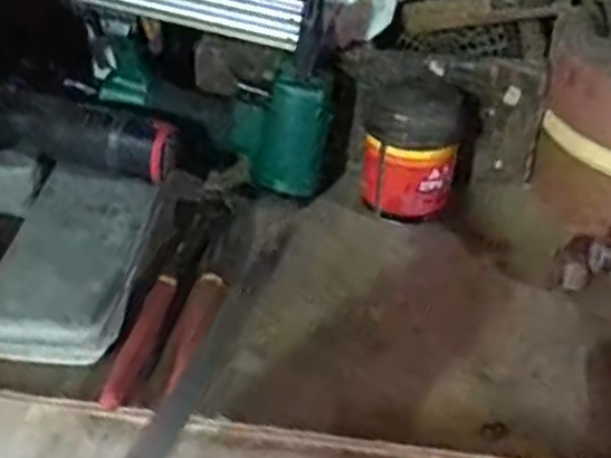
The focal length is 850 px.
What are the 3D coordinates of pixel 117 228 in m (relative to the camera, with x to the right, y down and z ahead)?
(-0.132, 0.000, 0.593)

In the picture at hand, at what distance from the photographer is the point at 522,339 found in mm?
558

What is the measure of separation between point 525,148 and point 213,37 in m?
0.262

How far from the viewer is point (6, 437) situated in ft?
1.583

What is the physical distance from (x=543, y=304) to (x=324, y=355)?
0.158 meters

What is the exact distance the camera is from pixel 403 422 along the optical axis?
0.510m

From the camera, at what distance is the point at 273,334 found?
0.554 meters

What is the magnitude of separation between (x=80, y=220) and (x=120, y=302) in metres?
0.073

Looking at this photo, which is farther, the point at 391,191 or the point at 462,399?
the point at 391,191

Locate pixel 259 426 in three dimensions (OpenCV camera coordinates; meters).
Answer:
(-0.027, 0.117, 0.500)

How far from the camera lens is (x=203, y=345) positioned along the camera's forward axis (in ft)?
1.769

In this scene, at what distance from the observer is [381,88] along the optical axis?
0.672 metres

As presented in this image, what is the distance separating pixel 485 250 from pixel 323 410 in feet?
0.645

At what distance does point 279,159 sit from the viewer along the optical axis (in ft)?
2.128

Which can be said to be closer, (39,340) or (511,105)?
(39,340)

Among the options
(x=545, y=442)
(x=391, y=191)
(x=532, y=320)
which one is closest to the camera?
(x=545, y=442)

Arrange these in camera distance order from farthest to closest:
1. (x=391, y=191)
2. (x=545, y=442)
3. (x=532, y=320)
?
(x=391, y=191)
(x=532, y=320)
(x=545, y=442)

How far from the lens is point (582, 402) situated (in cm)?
51.5

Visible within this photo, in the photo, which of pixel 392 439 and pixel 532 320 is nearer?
pixel 392 439

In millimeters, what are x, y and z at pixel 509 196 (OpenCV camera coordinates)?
(166, -27, 697)

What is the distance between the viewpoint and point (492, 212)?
2.307 ft

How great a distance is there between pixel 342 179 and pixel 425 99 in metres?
0.095

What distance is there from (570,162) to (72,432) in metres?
0.429
